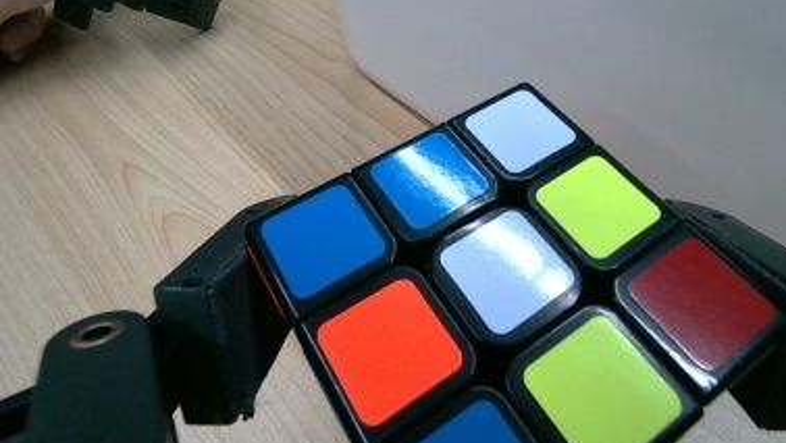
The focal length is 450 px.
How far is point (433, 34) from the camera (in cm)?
18.1
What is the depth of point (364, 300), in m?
0.067
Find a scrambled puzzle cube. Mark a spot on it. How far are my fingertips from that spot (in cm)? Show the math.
Where the fingertips would meet: pixel (475, 234), depth ≈ 11.2 cm
Scrambled puzzle cube: pixel (500, 279), depth ≈ 6.9 cm
Forward = object depth - fingertip depth = 6.9 - 11.2 = -4.3 cm
Right of the fingertips ≈ 0.0 cm
Down from the fingertips ≈ 0.4 cm
Straight-line distance = √(forward² + right² + down²) = √((-4.3)² + 0.0² + 0.4²) = 4.3 cm
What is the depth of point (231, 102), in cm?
26.3
